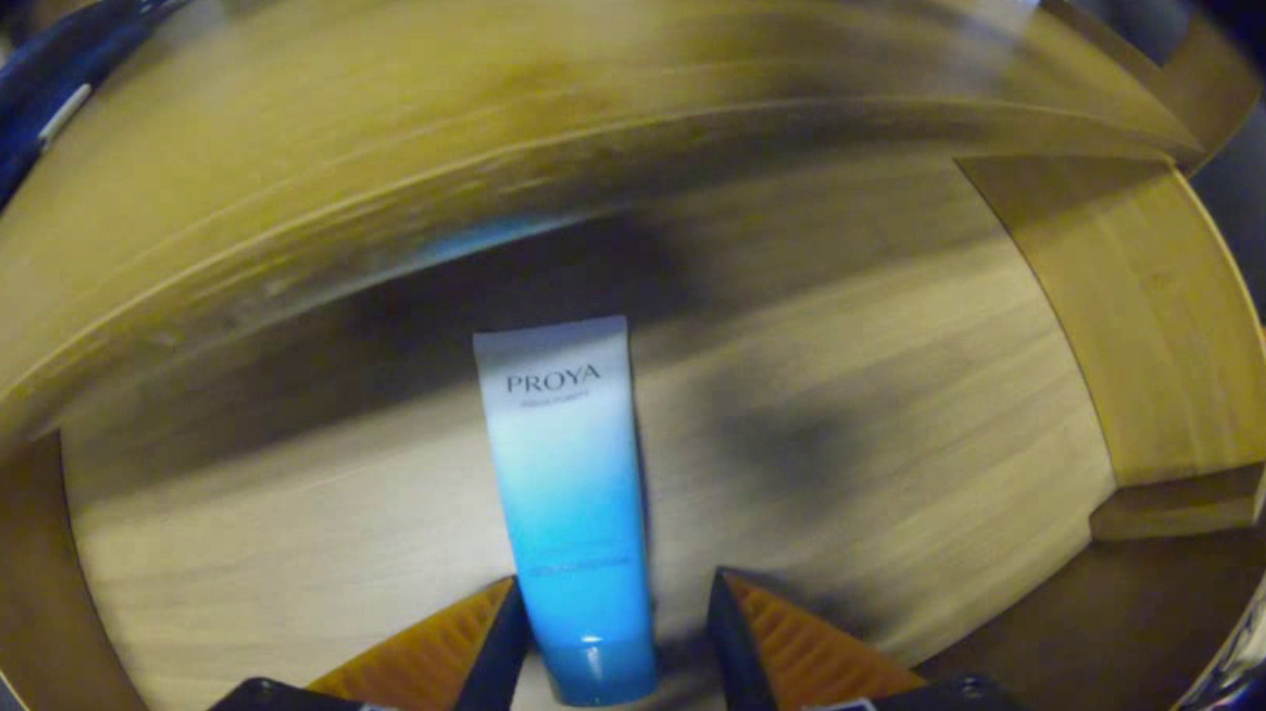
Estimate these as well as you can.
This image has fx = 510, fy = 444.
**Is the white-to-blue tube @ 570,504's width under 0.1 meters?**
yep

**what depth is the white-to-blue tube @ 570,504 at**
0.141 meters.

